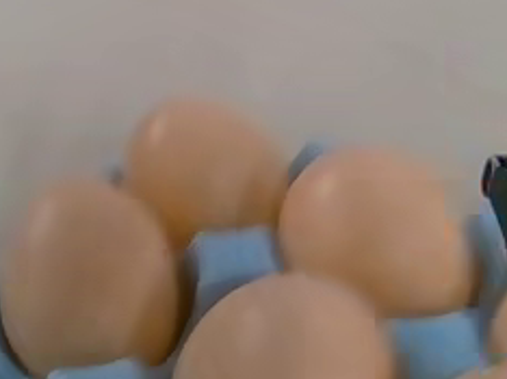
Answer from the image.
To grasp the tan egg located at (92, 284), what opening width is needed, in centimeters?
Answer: That'd be about 3.9 cm.
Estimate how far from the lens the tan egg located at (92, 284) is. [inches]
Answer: About 7.1 in from the camera.
